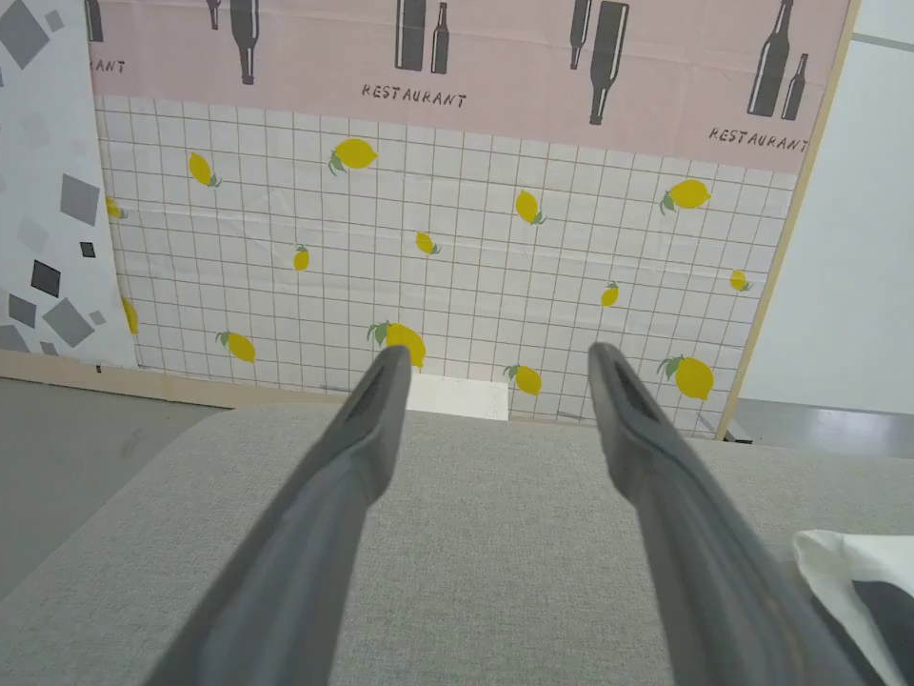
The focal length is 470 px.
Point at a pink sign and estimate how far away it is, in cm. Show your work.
Position in the image: (686, 79)
Opposite edges: (95, 86), (824, 86)
Size in pixels = 824 - 95 = 729 px
Real size ≈ 124.7 cm
Depth = focal length · real size / size in pixels = 470 · 124.7 / 729 = 80.4 cm
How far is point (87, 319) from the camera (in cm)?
96.3
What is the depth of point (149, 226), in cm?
88.5
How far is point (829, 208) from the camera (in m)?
0.992
